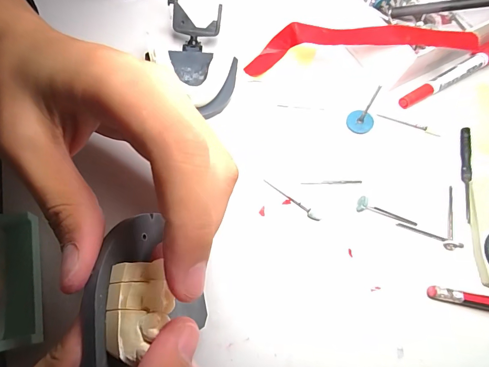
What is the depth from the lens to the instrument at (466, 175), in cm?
22.9
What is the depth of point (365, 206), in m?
0.209
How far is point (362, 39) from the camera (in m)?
0.227
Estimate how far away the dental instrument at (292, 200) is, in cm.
21.8
